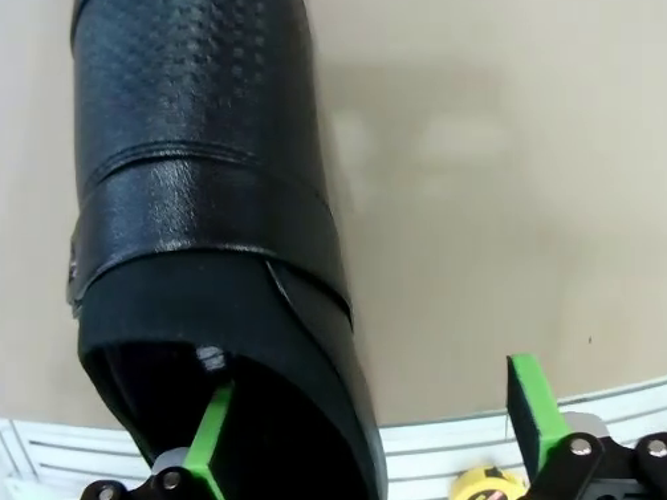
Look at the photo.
The z-distance from the camera to the spot at [580, 192] is 17 centimetres.
Of the spot at [249, 228] and the spot at [410, 33], nearest the camera position is the spot at [249, 228].
Given the spot at [118, 155] and the spot at [356, 220], the farther one from the lens is the spot at [356, 220].
Between the spot at [356, 220] and the spot at [419, 183], the distance is 3 centimetres.
The spot at [419, 183] is at a depth of 18 centimetres.
A straight line from the spot at [281, 165] to the spot at [410, 33] would be 8 centimetres long.
The spot at [281, 165] is at a depth of 11 centimetres.
